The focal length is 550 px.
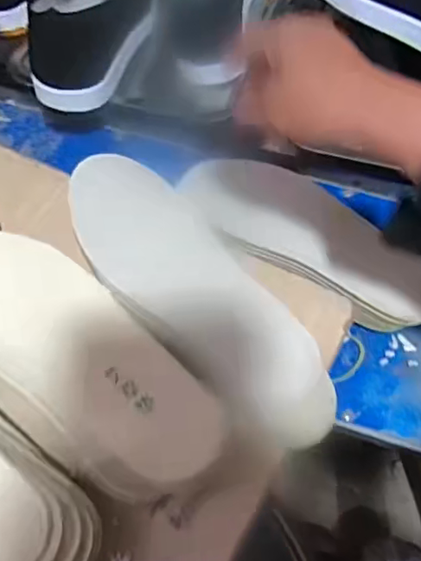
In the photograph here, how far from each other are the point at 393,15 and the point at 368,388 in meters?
0.318

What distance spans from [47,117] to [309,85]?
1.433 ft

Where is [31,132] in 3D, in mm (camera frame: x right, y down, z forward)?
(-197, -160, 674)

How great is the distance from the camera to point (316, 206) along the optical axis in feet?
1.661

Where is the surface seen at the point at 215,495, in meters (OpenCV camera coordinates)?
(0.005, 0.161, 0.386)

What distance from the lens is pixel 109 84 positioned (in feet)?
1.983

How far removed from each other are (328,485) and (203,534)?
0.635m

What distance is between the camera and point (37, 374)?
1.329ft

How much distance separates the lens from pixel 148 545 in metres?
0.369

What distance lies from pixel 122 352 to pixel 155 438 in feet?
0.225

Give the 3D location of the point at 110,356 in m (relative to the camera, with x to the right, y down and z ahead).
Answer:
(-0.067, 0.055, 0.383)

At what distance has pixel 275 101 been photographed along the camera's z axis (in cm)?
34.2

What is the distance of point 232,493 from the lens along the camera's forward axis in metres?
0.385

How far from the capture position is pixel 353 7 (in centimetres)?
49.9

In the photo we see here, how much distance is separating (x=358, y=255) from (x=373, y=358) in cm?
9.4

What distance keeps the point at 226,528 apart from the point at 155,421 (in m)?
0.100

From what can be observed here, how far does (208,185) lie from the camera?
0.529 metres

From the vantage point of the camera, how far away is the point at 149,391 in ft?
1.201
